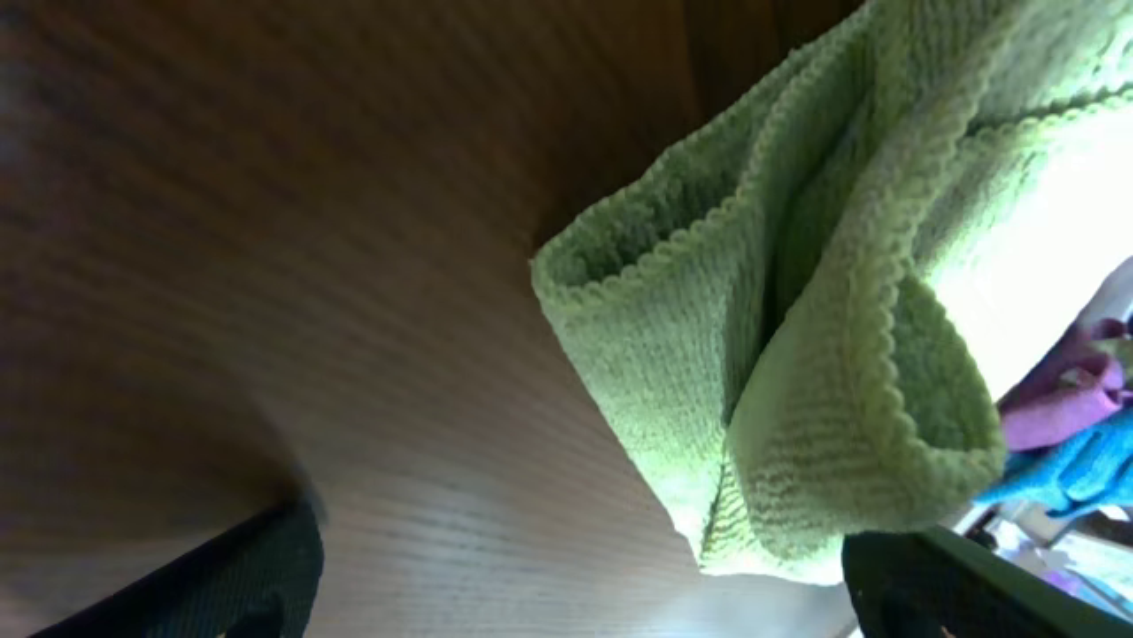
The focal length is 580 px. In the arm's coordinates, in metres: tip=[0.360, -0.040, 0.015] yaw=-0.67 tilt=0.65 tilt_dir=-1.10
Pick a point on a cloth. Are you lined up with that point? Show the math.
Cloth: pixel (847, 224)
Spot straight below the gripper: (487, 417)
Error right in the picture ≈ 0.036 m
Error up in the picture ≈ 0.051 m
Picture right, in the arm's axes = (cos(yaw), sin(yaw)) = (cos(-0.67), sin(-0.67)) = (0.784, -0.621)
Picture up, in the arm's axes = (-sin(yaw), cos(yaw)) = (0.621, 0.784)
Move = error right * picture right + error up * picture up = 0.036 * (0.784, -0.621) + 0.051 * (0.621, 0.784) = (0.060, 0.018) m
Target = tip + move = (0.360, -0.040) + (0.060, 0.018) = (0.420, -0.022) m
Distance to move = sqrt(0.060^2 + 0.018^2) = 0.063 m
Lined up (within 0.02 m)? 0.063 >= 0.02, so no
